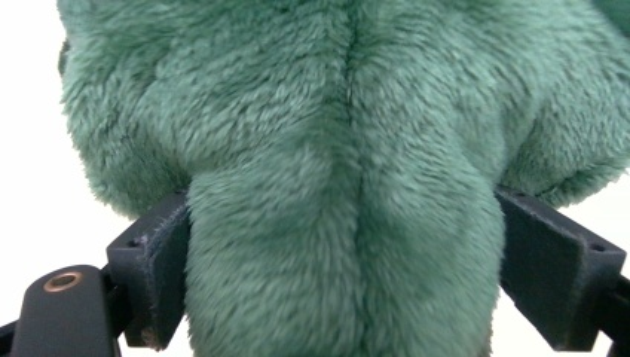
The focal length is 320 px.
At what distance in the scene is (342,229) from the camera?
64 millimetres

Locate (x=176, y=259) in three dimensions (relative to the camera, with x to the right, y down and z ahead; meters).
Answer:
(-0.030, 0.017, 0.070)

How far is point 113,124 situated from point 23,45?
0.114 meters

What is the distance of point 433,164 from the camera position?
0.218ft

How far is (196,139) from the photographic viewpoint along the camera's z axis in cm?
7.2

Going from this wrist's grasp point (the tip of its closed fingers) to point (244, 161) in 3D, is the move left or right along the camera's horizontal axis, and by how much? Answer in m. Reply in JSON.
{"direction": "left", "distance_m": 0.025}

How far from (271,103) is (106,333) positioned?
0.167ft

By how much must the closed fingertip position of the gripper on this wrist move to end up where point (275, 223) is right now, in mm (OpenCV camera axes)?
(-18, 2, -48)

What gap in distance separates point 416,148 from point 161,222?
56 millimetres

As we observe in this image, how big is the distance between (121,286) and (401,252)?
56 mm

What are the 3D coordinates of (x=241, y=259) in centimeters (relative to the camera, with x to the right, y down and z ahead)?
(-1.5, 1.6, 6.6)

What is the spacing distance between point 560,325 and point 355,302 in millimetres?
46

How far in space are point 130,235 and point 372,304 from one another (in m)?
0.050

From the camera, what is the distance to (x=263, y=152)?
70 millimetres

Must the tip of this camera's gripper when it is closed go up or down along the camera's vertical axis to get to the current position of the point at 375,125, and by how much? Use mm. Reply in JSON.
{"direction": "up", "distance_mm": 18}

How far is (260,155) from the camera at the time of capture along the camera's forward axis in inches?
2.76

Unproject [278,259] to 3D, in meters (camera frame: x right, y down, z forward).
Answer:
(-0.007, 0.016, 0.064)

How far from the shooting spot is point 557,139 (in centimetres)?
8.3

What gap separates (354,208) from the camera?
6.5 cm

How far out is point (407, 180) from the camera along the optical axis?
0.065m

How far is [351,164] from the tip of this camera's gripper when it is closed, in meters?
0.048

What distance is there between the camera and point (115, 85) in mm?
74
